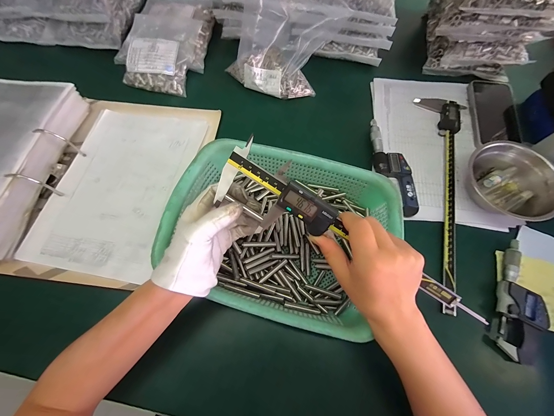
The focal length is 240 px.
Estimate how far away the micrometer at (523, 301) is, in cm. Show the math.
Edge pixels: (518, 240), (514, 361)
Physical size ≈ 16.5 cm
Size in pixels = √((518 - 514)² + (361 - 240)²) = 121 px
Depth = focal length · physical size / size in pixels = 240 · 16.5 / 121 = 32.7 cm
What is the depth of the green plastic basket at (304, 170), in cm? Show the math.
Edge pixels: (184, 173), (403, 236)
Physical size ≈ 32.1 cm
Size in pixels = √((403 - 184)² + (236 - 173)²) = 228 px
Depth = focal length · physical size / size in pixels = 240 · 32.1 / 228 = 33.8 cm
